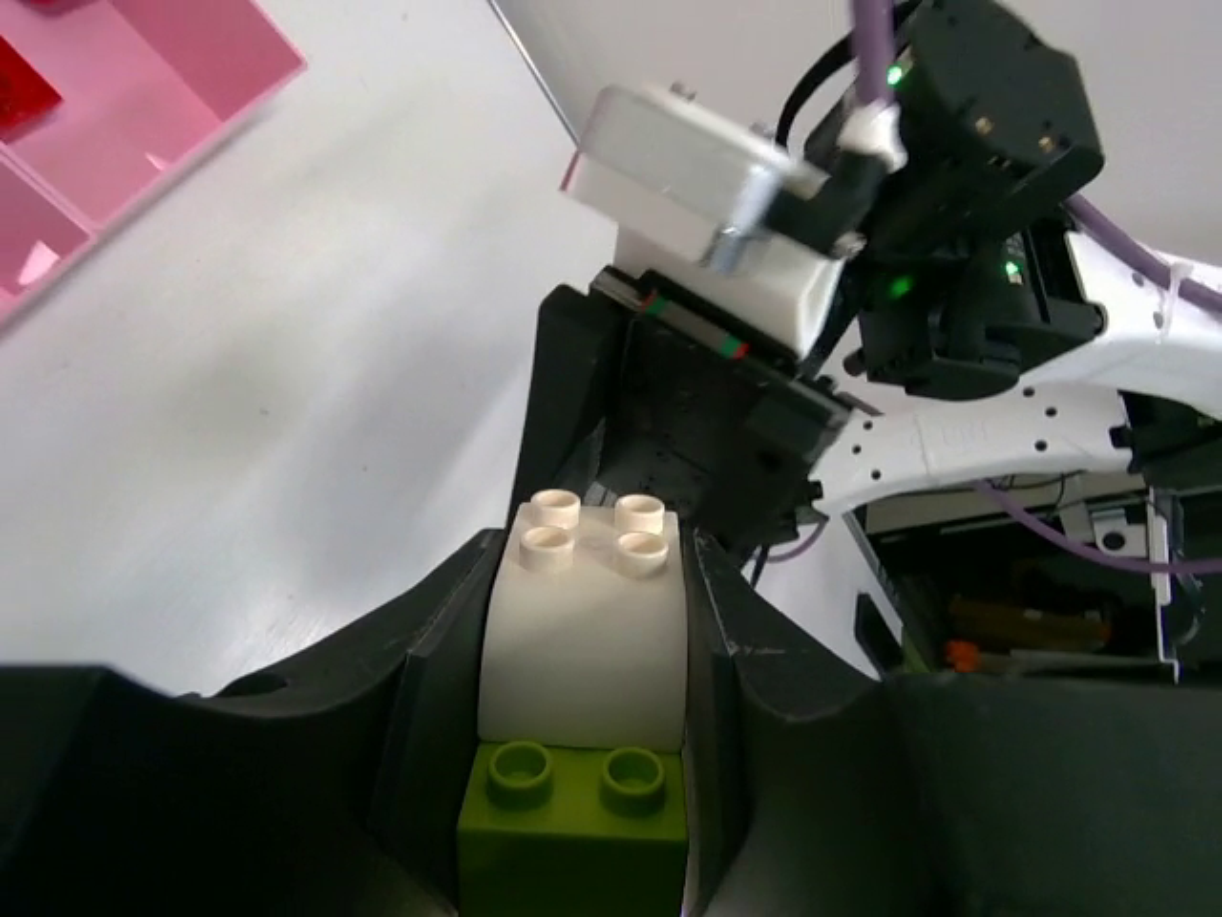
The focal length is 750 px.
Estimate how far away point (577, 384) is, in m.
0.209
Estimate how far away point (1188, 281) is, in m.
0.322
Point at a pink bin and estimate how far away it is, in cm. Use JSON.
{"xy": [155, 77], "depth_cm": 36.6}
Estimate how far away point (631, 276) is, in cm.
21.3
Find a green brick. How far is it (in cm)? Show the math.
Location: (569, 831)
Edges: (459, 829), (686, 829)
Apparent size = 686 − 459 = 227 px
True size ≈ 3.0 cm
Depth = focal length × true size / apparent size = 750 × 3.0 / 227 = 9.9 cm
